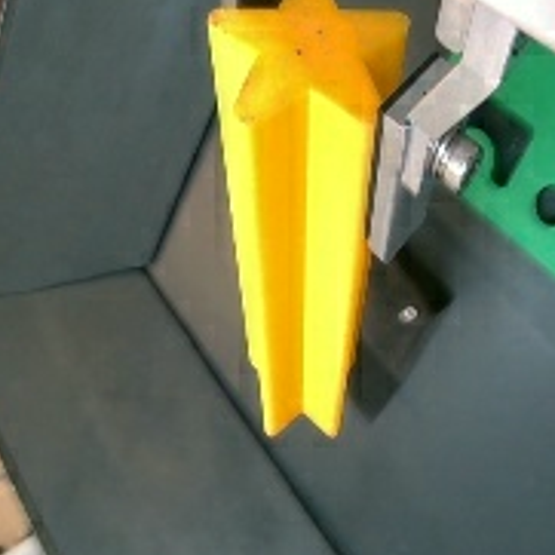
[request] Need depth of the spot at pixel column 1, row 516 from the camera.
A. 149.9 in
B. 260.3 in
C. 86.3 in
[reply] C
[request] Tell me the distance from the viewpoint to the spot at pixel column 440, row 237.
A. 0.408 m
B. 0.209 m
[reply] A
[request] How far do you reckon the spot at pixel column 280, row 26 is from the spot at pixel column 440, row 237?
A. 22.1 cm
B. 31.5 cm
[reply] B
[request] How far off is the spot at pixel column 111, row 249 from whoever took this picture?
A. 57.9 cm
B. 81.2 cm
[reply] A
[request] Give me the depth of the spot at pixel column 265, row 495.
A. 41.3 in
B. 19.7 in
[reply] B
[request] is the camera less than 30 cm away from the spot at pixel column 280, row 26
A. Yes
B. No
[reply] A
